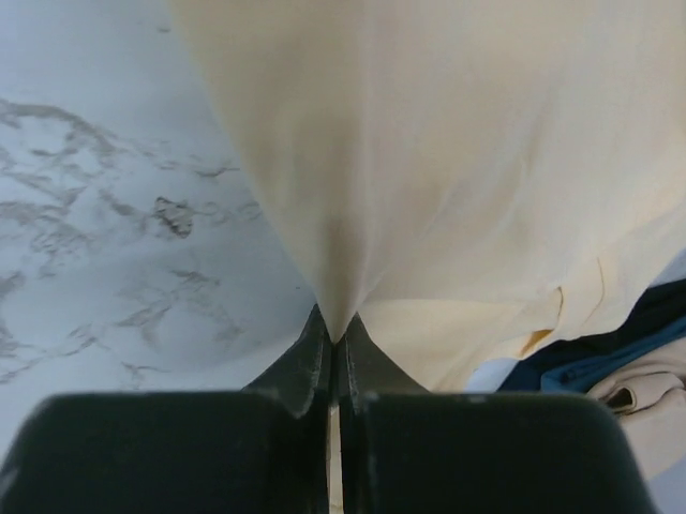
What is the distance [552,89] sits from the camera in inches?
5.11

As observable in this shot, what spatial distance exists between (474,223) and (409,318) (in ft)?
0.151

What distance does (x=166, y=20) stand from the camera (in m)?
0.076

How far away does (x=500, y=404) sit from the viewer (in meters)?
0.033

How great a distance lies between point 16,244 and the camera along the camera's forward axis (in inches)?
3.49

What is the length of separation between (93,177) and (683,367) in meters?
0.360

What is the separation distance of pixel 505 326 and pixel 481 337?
0.055 feet

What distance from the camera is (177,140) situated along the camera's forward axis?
9.0 cm

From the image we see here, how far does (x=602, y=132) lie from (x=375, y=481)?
0.167 meters

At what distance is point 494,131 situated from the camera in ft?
0.423

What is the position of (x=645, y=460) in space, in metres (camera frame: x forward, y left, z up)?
(0.374, -0.275, -0.183)

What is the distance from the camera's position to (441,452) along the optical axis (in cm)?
3.1

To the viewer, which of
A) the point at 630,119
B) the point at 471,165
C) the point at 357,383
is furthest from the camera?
the point at 630,119

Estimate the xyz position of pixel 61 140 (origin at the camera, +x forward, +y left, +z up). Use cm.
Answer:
(8.0, 5.4, 2.3)

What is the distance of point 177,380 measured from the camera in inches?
5.54

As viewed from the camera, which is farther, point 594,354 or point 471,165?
point 594,354

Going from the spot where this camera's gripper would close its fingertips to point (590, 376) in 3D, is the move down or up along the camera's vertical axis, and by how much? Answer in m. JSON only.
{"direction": "down", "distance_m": 0.056}

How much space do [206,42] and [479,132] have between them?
8.2 centimetres

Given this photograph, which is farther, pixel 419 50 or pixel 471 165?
pixel 471 165

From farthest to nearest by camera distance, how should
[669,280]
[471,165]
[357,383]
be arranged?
[669,280], [471,165], [357,383]

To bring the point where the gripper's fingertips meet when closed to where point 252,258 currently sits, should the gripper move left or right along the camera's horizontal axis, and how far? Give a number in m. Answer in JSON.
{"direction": "left", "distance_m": 0.024}

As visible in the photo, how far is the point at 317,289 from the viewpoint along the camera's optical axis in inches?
5.37

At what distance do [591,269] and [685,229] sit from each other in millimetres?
108

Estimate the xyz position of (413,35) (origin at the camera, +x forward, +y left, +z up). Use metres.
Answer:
(0.099, -0.017, 0.053)

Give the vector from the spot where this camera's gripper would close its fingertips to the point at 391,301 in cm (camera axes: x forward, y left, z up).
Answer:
(1.2, -2.1, 0.4)

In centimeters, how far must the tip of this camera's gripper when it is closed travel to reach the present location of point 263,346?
2.8

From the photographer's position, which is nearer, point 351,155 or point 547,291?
point 351,155
